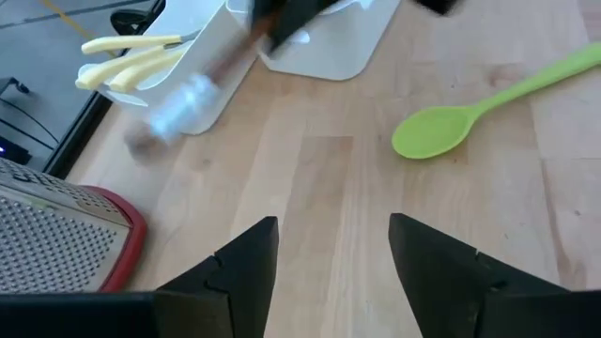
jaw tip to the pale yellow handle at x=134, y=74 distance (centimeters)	25.5
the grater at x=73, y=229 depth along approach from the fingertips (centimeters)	9.8
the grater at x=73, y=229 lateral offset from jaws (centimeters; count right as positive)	-18.1
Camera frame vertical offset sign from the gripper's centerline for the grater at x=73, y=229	down
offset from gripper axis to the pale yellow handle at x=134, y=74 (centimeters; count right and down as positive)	[-16.3, -4.5]
